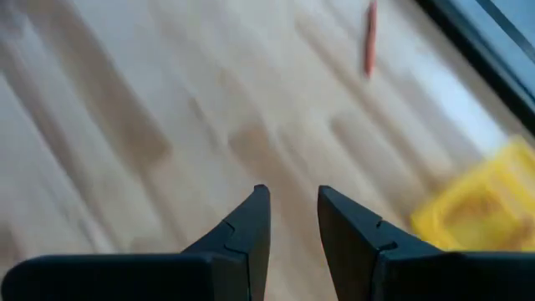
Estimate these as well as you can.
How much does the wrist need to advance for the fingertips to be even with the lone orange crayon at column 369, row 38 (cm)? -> ~22.9 centimetres
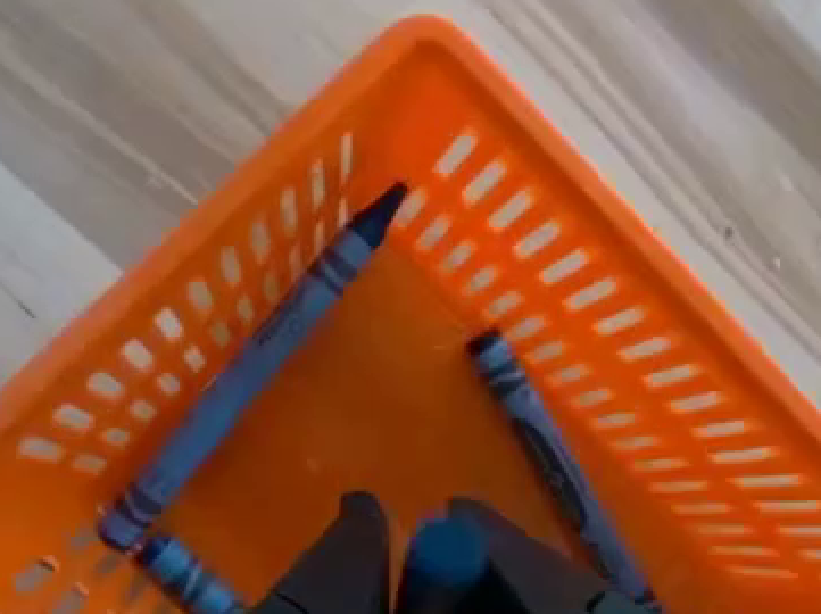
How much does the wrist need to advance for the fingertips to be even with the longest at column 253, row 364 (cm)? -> ~4.9 centimetres
